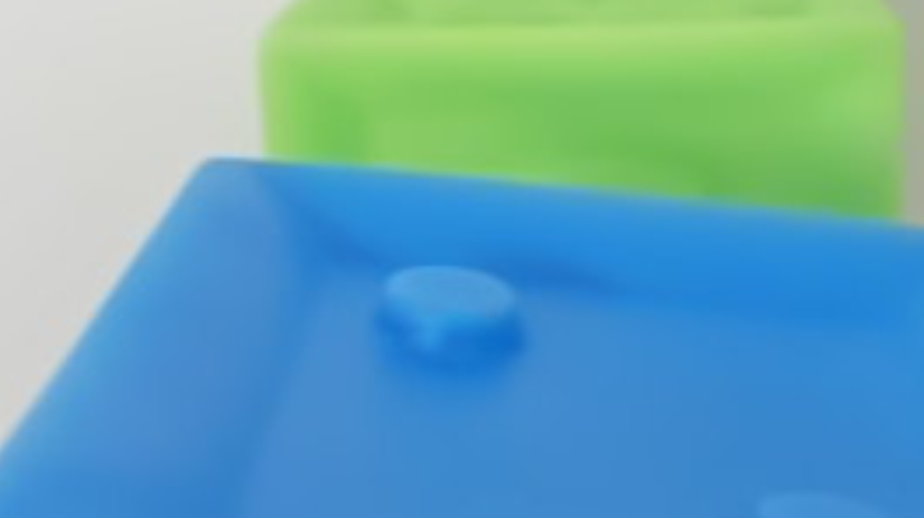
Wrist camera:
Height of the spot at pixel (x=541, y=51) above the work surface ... 2 inches.
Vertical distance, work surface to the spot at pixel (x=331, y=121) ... 2 inches.
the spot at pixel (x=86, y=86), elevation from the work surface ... 0 inches.
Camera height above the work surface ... 7 inches.
